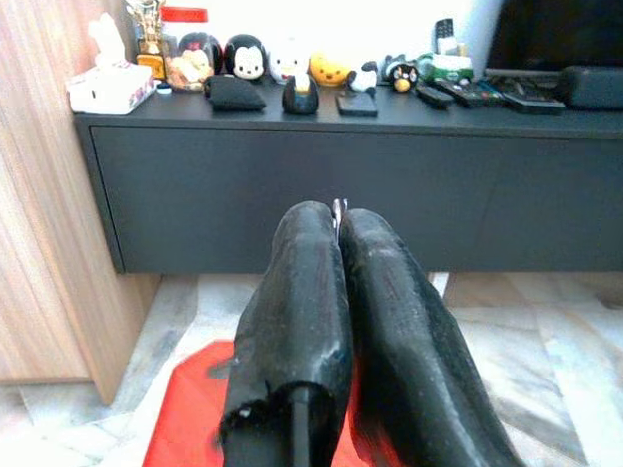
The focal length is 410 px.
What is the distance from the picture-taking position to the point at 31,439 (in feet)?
2.558

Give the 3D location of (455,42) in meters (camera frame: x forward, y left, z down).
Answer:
(1.026, -0.367, -0.487)

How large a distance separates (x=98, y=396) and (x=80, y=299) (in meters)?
0.272

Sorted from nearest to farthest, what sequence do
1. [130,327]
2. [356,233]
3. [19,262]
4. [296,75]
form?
1. [356,233]
2. [19,262]
3. [296,75]
4. [130,327]

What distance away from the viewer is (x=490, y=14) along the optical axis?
102.7cm

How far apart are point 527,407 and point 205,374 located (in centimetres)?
80.3

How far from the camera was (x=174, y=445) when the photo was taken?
32.4 centimetres

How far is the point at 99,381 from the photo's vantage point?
31.36 inches

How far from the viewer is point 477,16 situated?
3.372 ft

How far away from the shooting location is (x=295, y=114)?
0.776 meters

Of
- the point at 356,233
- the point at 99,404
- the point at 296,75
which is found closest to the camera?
the point at 356,233

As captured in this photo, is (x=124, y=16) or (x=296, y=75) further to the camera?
(x=124, y=16)

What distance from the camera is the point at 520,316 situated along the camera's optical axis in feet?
3.698

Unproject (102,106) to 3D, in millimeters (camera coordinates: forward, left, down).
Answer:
(683, 354, -215)

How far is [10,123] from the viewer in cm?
53.5

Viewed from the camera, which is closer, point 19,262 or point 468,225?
point 19,262

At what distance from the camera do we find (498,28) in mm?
922

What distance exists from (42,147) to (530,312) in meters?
1.211

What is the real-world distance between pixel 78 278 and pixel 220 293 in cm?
48.5

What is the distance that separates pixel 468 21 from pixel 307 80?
560 millimetres

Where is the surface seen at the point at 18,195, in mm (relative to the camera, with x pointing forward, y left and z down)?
(576, 418, -54)

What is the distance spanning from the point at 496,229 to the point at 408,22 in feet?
1.863

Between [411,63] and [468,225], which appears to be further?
[411,63]
